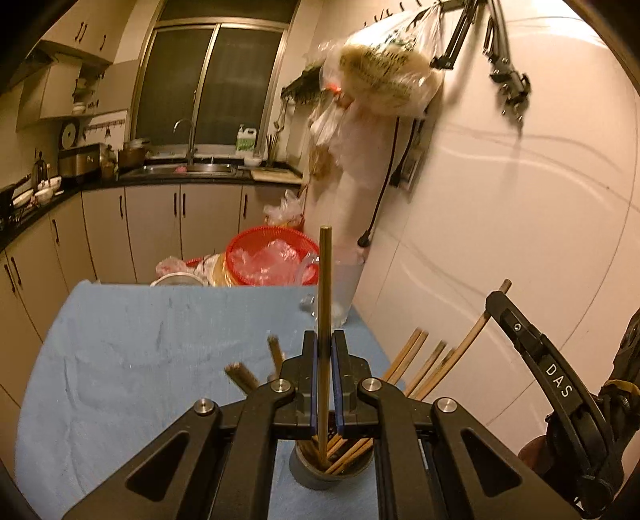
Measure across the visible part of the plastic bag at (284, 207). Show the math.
Real size ≈ 20.8 cm
Edges: (264, 206), (303, 209)
Size in pixels = √((303 − 264)² + (209 − 206)²) = 39 px
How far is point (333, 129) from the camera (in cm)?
78.6
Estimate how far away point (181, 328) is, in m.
0.396
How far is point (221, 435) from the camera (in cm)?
6.2
